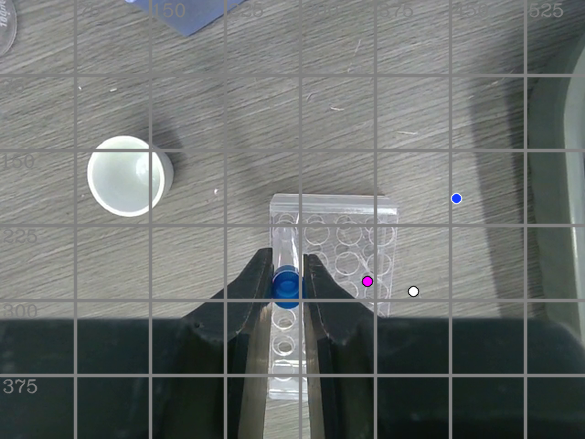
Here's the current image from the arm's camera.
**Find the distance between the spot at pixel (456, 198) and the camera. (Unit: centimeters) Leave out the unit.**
23.7

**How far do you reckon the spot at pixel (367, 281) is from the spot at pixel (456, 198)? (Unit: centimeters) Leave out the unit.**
8.2

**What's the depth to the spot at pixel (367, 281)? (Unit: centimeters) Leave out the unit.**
25.3

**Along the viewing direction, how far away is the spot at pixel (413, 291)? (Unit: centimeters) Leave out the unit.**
25.3

